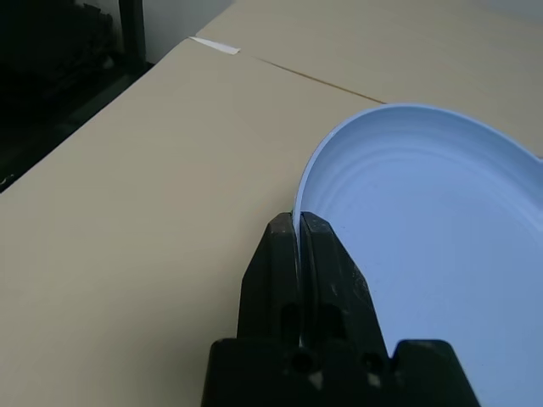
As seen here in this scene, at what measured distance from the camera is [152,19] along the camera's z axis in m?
1.38

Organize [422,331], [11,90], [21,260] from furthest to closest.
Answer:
[11,90] > [21,260] > [422,331]

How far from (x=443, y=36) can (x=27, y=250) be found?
0.67 metres

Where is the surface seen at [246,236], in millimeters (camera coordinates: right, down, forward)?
(-17, 23, 223)

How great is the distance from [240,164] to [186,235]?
0.262 feet

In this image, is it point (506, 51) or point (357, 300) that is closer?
point (357, 300)

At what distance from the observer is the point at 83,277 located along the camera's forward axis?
0.18 metres

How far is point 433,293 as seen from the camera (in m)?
0.16

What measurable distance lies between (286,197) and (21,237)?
17.0 centimetres

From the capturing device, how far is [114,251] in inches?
7.77

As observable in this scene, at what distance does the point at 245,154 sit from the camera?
277 millimetres

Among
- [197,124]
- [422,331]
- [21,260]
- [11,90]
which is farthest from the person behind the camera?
[11,90]

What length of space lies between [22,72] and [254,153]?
1.11 meters

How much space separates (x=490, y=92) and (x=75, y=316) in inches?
21.41

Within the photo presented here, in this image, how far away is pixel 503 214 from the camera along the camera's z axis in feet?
0.60

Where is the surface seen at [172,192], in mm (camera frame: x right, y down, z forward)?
(-71, -7, 236)

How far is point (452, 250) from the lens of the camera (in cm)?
17.2

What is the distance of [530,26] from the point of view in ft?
2.36

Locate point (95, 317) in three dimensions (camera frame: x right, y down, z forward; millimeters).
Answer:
(-92, 60, 171)

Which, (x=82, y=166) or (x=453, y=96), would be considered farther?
(x=453, y=96)

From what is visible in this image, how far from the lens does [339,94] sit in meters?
0.38

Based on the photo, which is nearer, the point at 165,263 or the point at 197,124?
the point at 165,263

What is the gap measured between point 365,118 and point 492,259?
0.327 ft
